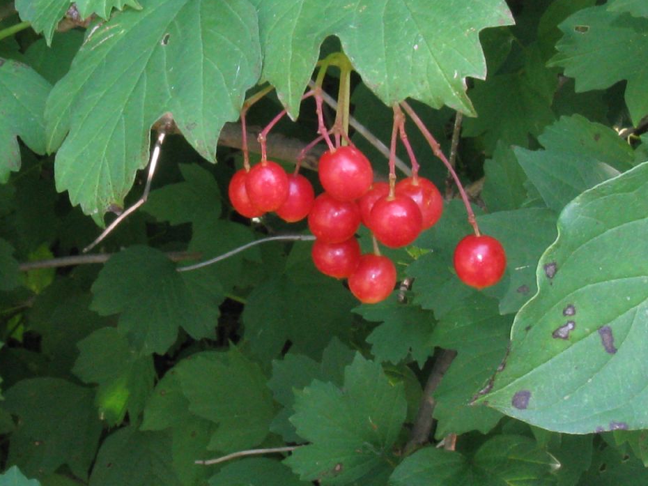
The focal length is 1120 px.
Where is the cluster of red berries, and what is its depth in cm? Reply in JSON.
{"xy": [353, 211], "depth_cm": 21.0}
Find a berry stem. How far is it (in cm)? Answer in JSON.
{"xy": [445, 161], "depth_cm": 19.4}
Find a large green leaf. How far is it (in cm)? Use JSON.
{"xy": [151, 86], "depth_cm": 19.5}
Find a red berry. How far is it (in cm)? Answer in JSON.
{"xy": [396, 221], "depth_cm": 19.7}
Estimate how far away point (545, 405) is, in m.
0.155
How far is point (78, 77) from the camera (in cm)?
20.2
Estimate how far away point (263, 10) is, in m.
0.192
